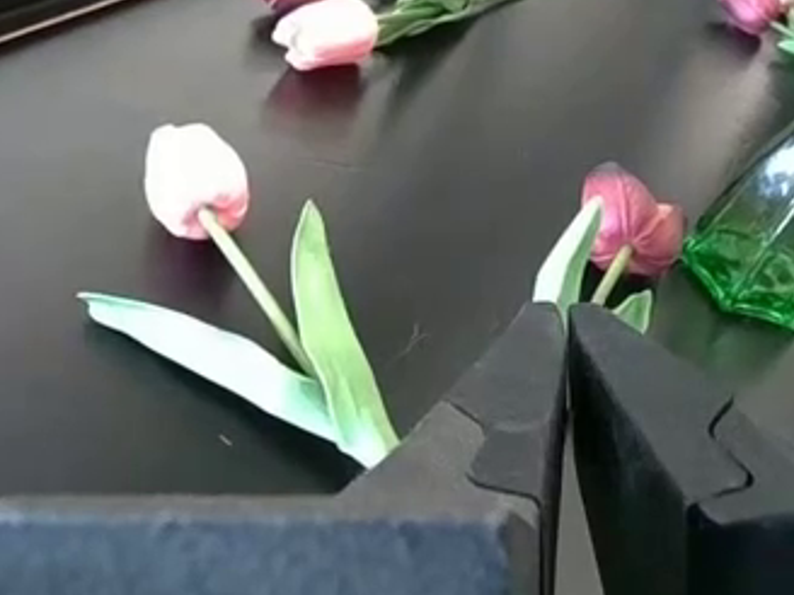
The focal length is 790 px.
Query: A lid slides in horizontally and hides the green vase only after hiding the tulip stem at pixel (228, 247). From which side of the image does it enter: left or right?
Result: left
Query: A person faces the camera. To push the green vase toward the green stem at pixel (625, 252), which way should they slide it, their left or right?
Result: right
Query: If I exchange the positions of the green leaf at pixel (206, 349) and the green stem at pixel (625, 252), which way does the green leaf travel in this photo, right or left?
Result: right
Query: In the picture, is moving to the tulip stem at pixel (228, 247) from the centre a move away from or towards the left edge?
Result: towards
